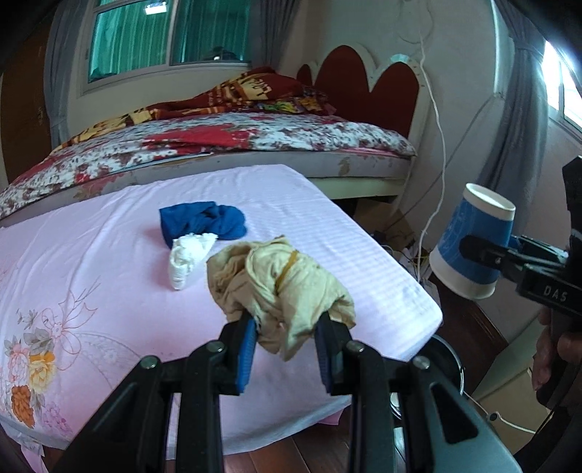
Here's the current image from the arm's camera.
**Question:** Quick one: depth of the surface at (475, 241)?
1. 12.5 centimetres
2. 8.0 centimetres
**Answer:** 1

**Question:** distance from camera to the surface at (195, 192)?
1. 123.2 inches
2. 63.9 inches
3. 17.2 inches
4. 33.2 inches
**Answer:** 3

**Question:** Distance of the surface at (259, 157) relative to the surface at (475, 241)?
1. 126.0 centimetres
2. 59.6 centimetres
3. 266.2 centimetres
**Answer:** 2

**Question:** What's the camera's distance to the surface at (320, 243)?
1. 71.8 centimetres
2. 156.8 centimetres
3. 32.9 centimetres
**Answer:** 3

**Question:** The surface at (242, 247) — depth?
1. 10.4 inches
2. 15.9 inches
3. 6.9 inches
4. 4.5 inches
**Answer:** 4

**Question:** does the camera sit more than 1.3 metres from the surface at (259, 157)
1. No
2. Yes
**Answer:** 1

